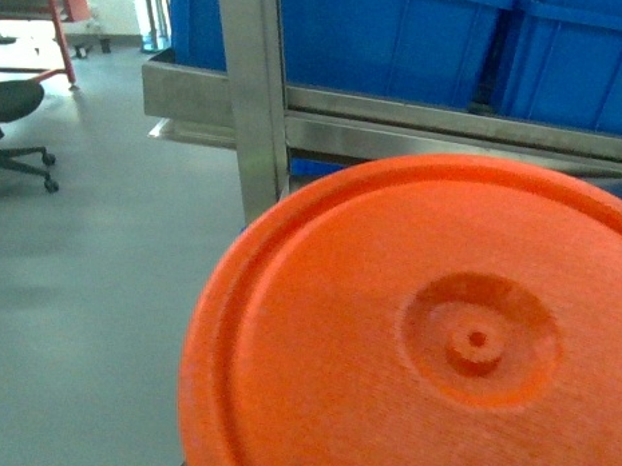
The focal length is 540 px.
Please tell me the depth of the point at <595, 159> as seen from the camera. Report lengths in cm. 72.7 cm
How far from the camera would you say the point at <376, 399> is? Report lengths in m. 0.072 m
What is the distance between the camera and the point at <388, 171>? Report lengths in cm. 8.6 cm
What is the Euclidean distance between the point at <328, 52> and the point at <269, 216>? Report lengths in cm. 75.9 cm
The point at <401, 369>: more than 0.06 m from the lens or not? yes
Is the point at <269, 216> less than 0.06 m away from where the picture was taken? no
